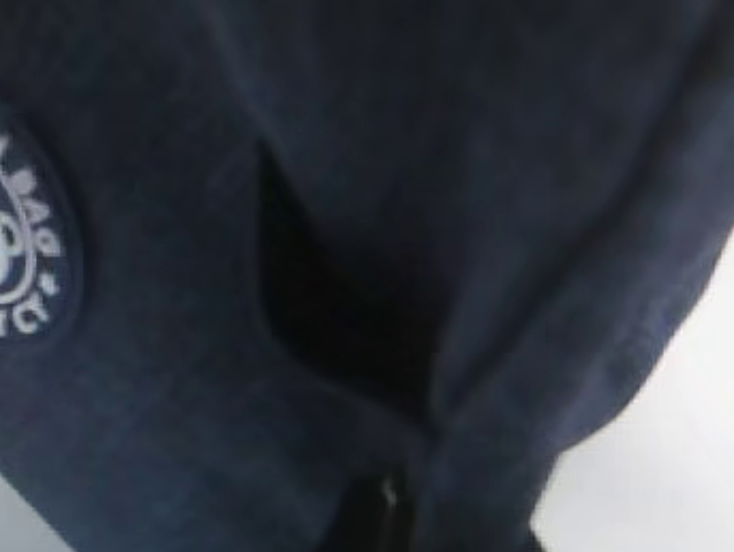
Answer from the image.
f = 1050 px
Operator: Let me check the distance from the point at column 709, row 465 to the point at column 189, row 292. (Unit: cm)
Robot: Between the point at column 709, row 465 and the point at column 189, row 292, the distance is 13.9 centimetres.
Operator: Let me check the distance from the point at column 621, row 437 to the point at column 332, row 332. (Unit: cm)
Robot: Between the point at column 621, row 437 and the point at column 332, row 332, the distance is 12.1 centimetres.
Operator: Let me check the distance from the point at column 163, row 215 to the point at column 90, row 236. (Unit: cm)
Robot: Between the point at column 163, row 215 and the point at column 90, row 236, the distance is 1.0 centimetres.
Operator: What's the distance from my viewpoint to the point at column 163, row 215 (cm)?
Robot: The point at column 163, row 215 has a depth from the camera of 11.1 centimetres.
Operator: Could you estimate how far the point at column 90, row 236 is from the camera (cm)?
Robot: From the viewpoint of this photo, the point at column 90, row 236 is 11.6 centimetres away.
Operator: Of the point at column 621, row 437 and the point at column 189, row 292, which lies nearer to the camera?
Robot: Between the point at column 621, row 437 and the point at column 189, row 292, the lens is nearest to the point at column 189, row 292.
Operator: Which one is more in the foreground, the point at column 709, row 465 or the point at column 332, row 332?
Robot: Weighing the point at column 709, row 465 against the point at column 332, row 332 for camera distance, the nearer is the point at column 332, row 332.
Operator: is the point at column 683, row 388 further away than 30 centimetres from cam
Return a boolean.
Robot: False
